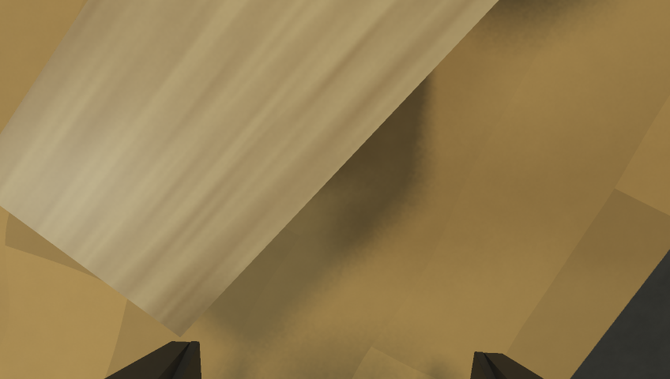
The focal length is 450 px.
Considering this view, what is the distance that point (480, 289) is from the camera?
0.568 feet

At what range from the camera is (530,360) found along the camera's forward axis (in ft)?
0.60

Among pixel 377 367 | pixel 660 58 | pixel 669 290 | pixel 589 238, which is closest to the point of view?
pixel 660 58

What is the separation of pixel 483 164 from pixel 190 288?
0.11 meters

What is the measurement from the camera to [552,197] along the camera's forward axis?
16.1 centimetres

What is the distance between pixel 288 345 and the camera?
18.5 cm

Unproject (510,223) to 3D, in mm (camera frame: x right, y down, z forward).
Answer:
(65, 12, 164)

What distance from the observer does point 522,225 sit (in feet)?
0.54

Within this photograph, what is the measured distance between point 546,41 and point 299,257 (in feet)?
0.38

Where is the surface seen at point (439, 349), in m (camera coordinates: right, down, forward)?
(0.043, 0.065, 0.182)

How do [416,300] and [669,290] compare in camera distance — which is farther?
[669,290]

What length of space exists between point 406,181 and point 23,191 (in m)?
0.11

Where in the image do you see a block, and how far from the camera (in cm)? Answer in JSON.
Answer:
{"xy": [206, 129], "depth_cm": 8.1}

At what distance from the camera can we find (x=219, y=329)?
184mm

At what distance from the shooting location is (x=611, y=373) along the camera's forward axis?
1182 millimetres

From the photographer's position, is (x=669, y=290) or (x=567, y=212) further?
(x=669, y=290)

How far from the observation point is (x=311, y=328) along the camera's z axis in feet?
0.60

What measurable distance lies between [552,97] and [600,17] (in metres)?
0.03
